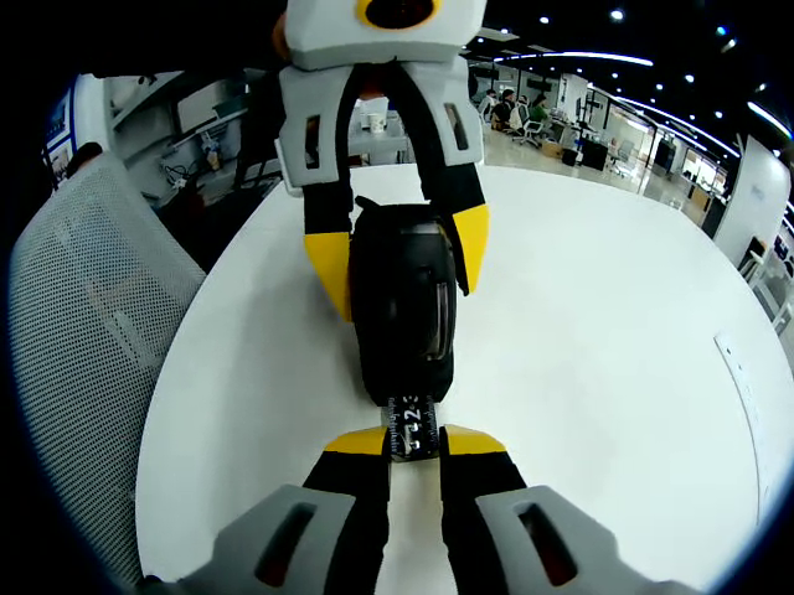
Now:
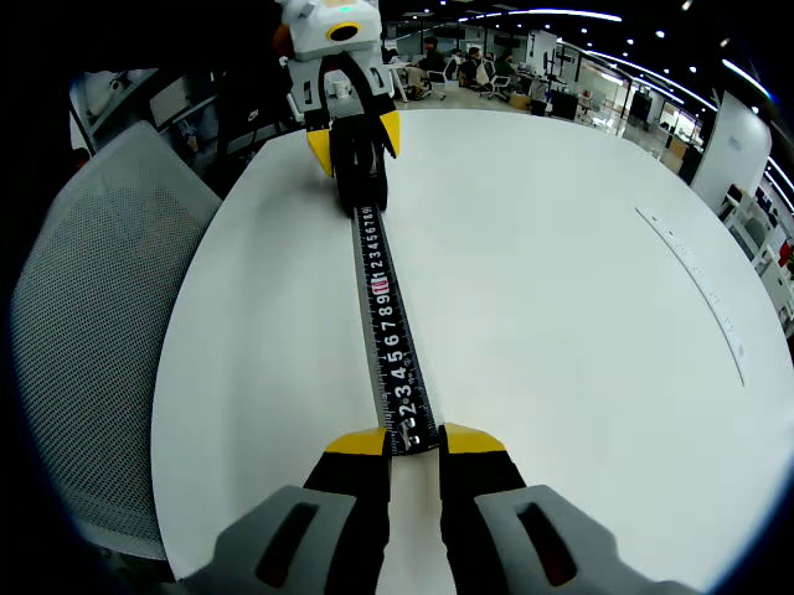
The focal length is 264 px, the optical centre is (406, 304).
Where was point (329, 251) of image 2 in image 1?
hidden
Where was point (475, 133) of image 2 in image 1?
[546, 213]
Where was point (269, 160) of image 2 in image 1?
[275, 217]
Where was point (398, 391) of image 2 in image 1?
moved
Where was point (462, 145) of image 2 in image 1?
[537, 238]
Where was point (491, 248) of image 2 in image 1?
[587, 474]
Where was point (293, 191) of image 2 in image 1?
[294, 298]
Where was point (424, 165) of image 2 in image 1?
[495, 280]
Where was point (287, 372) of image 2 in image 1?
out of view
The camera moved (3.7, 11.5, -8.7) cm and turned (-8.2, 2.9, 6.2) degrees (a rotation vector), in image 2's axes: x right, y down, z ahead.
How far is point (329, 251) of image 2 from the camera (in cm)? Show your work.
In image 1: hidden, so can't triangulate
Estimated depth ≈ 20.9 cm
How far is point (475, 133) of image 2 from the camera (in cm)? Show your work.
In image 1: (546, 213)
Lens distortion: too large to triangulate
Estimated depth ≈ 37.7 cm
